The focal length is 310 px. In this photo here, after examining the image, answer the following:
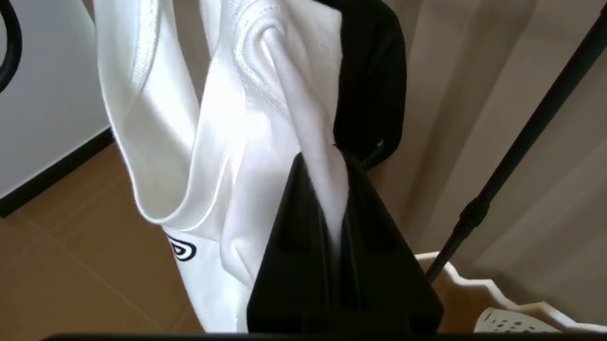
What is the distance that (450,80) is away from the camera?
736 millimetres

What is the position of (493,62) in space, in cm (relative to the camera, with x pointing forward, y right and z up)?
(65.6, 42.0, 24.3)

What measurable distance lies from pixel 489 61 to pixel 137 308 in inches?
53.91

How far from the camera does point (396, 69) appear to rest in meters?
0.555

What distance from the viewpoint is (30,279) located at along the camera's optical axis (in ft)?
4.008

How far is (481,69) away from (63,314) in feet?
5.202

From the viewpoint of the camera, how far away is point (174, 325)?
3.586 ft

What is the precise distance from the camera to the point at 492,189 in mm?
447

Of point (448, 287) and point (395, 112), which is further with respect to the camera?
point (448, 287)

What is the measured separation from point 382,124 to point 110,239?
1284 mm

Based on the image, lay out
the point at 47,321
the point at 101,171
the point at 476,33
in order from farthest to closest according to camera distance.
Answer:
the point at 101,171 → the point at 47,321 → the point at 476,33

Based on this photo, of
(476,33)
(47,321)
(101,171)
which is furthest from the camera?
(101,171)

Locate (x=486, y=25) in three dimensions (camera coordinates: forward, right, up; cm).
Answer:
(60.3, 37.2, 29.9)

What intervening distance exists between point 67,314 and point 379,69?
1.382 metres

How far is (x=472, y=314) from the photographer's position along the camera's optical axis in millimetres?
1095

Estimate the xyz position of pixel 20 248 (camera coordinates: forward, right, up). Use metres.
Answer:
(1.308, -1.229, -0.330)

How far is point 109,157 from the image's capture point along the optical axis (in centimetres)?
164.4

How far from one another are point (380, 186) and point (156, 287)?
3.186 ft

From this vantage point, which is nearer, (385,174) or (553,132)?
(553,132)

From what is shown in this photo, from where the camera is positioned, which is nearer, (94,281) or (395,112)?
(395,112)

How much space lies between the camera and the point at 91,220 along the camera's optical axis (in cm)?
139.6

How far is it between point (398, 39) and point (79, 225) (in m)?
1.542

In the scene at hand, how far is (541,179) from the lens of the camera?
2.703 ft
